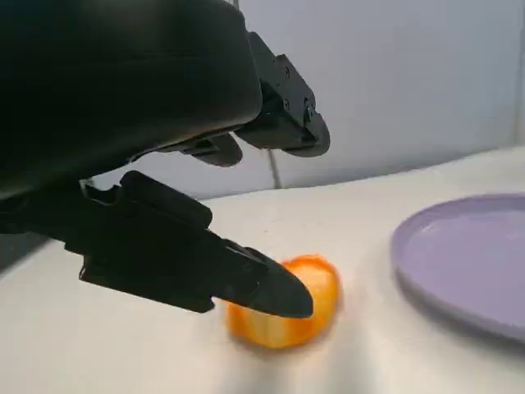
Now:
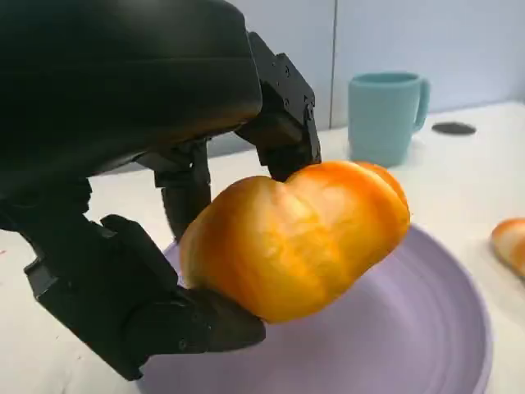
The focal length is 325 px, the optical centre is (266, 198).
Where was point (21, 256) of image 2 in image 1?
[284, 236]
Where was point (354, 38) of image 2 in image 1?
out of view
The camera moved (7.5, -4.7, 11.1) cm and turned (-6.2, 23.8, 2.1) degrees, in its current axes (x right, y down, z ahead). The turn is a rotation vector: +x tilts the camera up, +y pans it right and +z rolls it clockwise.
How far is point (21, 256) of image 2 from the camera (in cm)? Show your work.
Match in image 1: (284, 236)
Lens distortion: small
Without the rotation = (284, 236) rotated by (6.2, -23.8, -2.1) degrees = (145, 203)
Shift in x = 145 - 21 = 124 px
Pixels from centre = 145 - 266 = -121 px
Depth = (focal length * move right - pixels from centre * move ahead) / shift = (325 * 7.5 - (-121) * 11.1) / 124 = (2437.5 - (-1343.1)) / 124 = 3780.6 / 124 = 30.5 cm
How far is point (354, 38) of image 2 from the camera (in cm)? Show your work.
Match in image 1: out of view, so can't triangulate
Estimated depth ~ 44.3 cm
